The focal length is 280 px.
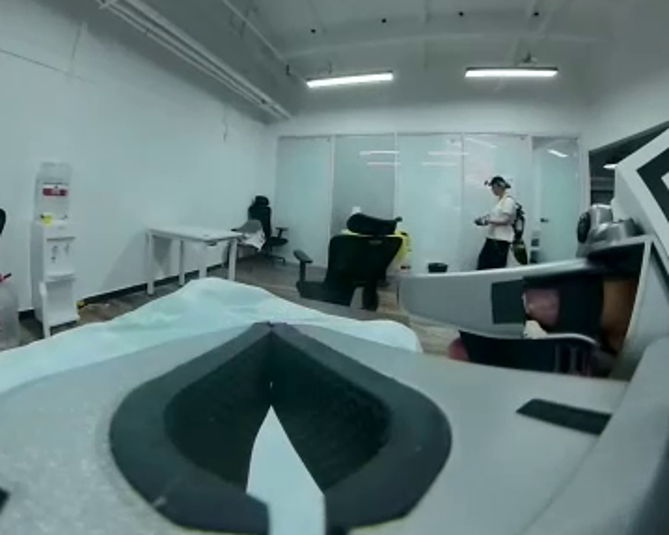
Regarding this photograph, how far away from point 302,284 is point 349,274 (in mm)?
422

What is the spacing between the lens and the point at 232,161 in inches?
155.42

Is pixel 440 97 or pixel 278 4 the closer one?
pixel 278 4

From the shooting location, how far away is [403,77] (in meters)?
4.239

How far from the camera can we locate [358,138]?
463.6 cm

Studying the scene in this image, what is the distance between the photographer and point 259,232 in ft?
14.424

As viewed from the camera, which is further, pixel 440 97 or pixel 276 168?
pixel 276 168

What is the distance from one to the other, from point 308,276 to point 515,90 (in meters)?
4.630

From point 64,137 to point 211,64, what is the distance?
1.904m

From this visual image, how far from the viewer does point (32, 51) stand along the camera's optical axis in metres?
0.910

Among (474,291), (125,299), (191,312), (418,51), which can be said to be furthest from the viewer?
(418,51)

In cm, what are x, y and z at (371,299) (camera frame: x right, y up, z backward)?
(26.0, -22.2, -206.3)

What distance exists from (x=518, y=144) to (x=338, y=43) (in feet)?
10.926

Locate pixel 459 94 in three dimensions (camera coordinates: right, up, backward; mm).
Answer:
(2258, 2735, -4128)

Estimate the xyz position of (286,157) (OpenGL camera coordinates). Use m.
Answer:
(-0.874, 2.062, -4.988)

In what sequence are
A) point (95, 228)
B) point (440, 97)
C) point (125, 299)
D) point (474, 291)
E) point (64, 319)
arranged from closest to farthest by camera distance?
point (474, 291) < point (64, 319) < point (95, 228) < point (125, 299) < point (440, 97)

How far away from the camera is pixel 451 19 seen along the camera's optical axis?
2.869 m

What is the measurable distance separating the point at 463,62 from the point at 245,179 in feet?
14.164

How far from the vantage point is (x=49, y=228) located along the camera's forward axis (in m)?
1.400

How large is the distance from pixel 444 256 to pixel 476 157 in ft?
5.495

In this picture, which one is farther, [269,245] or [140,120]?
[269,245]

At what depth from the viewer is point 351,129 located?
461.8 cm

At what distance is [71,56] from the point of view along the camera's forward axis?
1239 millimetres
